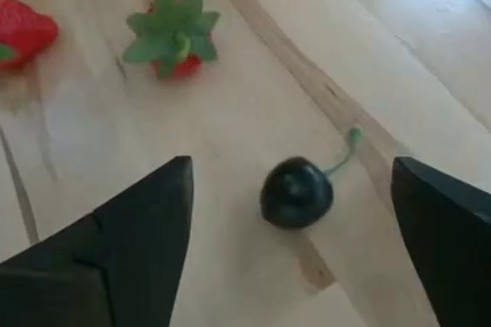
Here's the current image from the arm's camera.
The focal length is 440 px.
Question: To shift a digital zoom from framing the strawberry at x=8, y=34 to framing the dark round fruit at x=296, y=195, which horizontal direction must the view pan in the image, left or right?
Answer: Right.

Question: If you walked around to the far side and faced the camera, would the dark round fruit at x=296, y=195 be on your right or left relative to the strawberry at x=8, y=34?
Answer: Left.

